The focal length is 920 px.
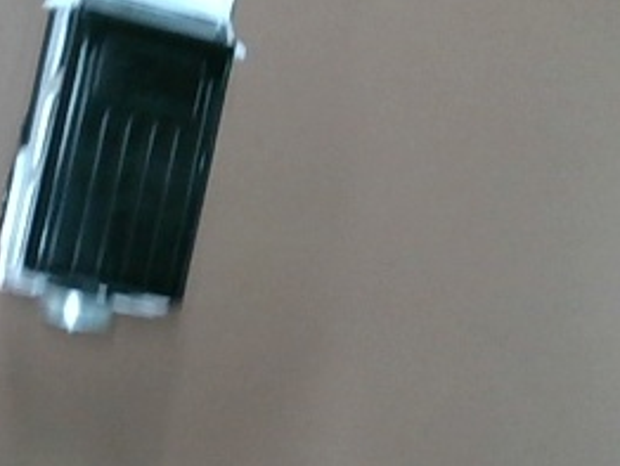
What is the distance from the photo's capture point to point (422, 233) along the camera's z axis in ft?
1.01

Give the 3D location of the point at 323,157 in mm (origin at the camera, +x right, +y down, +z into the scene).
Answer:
(3, -24, 295)

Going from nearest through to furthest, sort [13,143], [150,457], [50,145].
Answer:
[50,145]
[13,143]
[150,457]

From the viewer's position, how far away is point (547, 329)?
32.9 cm

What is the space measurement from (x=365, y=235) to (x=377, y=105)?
0.04 metres

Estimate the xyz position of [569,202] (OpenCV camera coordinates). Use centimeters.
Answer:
(8.7, -1.1, 33.0)

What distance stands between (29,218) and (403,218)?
130mm

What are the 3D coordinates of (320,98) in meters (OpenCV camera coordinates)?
(0.003, -0.043, 0.294)

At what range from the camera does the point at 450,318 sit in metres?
0.32

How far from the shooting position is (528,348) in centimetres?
32.7

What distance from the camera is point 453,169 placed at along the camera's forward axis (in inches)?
12.31

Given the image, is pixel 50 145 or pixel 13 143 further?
pixel 13 143

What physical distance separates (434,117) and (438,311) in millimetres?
64

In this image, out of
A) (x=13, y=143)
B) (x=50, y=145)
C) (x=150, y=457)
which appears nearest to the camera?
(x=50, y=145)

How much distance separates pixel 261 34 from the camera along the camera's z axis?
285 mm

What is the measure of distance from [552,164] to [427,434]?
101mm

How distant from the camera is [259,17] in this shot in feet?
0.93

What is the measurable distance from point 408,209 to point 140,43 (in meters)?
0.12

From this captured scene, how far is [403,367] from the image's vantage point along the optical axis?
30.9 centimetres

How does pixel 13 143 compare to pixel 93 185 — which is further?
pixel 13 143

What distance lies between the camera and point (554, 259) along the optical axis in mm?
329
